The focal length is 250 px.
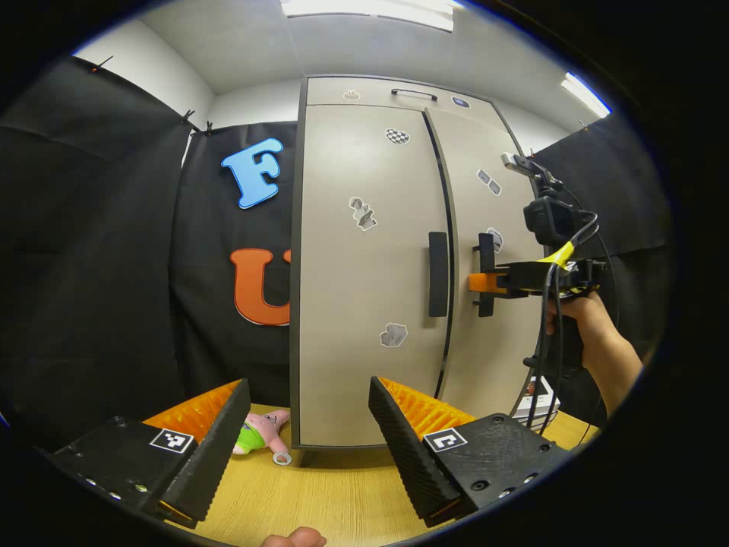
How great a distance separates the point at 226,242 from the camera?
0.776 meters

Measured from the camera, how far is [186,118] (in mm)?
624

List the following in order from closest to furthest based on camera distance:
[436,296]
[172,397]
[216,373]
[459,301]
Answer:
[436,296] < [459,301] < [172,397] < [216,373]

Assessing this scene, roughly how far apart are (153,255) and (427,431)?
898mm

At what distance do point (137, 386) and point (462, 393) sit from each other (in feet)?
2.984

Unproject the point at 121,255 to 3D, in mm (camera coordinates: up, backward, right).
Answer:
(68, -443, -705)

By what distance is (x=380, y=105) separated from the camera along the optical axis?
404 mm

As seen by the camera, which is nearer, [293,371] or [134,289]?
[293,371]

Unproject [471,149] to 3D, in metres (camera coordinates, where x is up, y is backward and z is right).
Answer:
(0.291, -0.417, 0.241)

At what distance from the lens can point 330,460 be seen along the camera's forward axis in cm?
39.6

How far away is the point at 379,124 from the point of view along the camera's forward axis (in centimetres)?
39.7

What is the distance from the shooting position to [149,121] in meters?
0.436

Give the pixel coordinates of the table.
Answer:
(325, 494)

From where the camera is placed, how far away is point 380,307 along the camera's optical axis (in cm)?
38.2

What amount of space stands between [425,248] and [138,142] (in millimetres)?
957

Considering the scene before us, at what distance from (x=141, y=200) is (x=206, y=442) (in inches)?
34.40

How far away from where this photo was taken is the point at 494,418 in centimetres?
7.6

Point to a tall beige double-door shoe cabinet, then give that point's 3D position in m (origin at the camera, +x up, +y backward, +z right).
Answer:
[363,304], at (-0.055, -0.379, -0.001)

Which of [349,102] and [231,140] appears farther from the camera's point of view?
[231,140]
